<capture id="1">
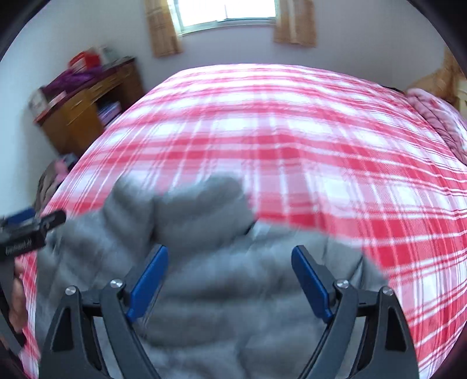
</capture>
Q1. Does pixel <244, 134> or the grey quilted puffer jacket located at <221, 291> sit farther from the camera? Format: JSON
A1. {"answer": "pixel <244, 134>"}

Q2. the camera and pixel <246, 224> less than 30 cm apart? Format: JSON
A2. {"answer": true}

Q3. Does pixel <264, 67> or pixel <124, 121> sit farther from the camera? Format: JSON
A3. {"answer": "pixel <264, 67>"}

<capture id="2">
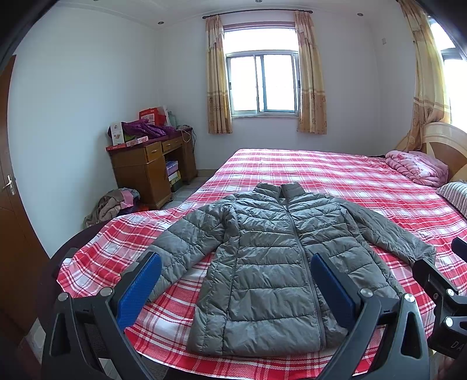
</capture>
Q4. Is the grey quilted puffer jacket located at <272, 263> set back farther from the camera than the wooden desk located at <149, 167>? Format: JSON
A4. {"answer": false}

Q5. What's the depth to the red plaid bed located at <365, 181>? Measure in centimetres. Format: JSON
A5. {"answer_cm": 83.9}

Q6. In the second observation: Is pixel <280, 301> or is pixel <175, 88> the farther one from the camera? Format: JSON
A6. {"answer": "pixel <175, 88>"}

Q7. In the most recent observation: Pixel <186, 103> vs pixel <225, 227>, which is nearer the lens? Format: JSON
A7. {"answer": "pixel <225, 227>"}

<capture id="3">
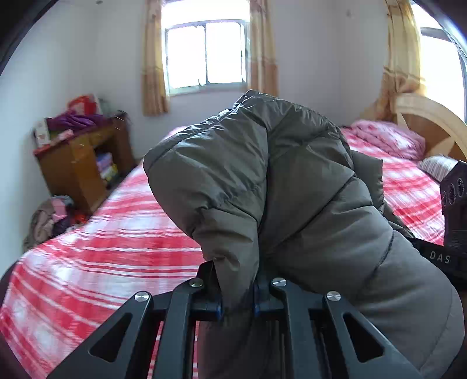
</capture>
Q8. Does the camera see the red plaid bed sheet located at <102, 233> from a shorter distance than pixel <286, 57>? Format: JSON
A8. {"answer": true}

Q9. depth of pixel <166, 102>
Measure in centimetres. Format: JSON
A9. {"answer_cm": 173.4}

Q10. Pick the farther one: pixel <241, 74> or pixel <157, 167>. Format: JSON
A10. {"answer": "pixel <241, 74>"}

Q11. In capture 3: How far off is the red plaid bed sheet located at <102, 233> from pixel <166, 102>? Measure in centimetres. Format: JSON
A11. {"answer_cm": 191.2}

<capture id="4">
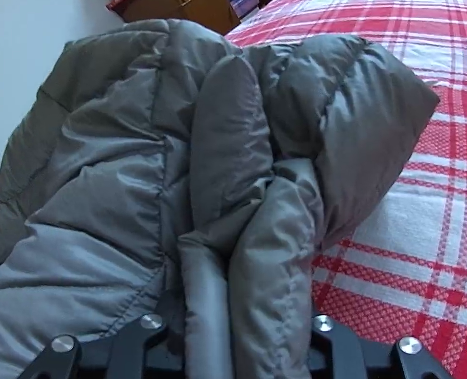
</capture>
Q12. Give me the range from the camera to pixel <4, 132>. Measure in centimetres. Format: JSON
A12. {"answer_cm": 121.4}

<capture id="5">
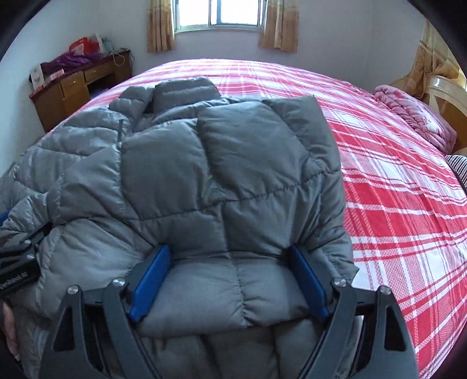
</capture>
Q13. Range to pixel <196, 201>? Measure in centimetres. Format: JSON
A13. {"answer_cm": 10.9}

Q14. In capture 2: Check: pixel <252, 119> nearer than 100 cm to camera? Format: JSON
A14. {"answer": false}

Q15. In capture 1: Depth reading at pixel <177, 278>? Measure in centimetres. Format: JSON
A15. {"answer_cm": 15.9}

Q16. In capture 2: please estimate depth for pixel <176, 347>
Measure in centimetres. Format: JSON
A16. {"answer_cm": 24.5}

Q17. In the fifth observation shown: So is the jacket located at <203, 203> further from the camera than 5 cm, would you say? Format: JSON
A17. {"answer": true}

